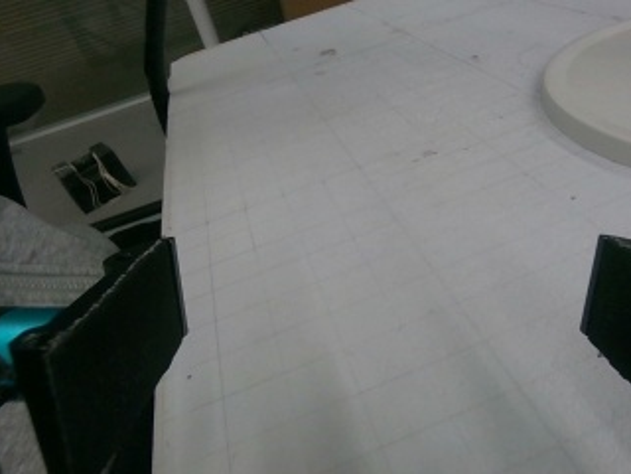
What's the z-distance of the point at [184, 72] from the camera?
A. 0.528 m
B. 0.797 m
A
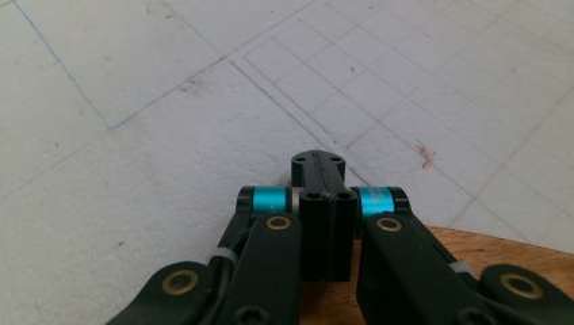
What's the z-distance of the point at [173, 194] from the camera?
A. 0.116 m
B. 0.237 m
A
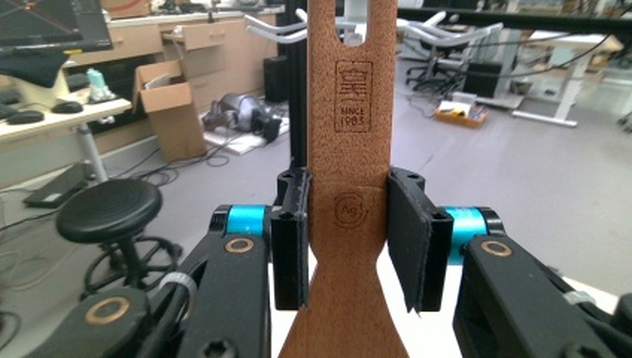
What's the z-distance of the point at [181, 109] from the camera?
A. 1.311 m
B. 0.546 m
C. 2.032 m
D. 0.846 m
C
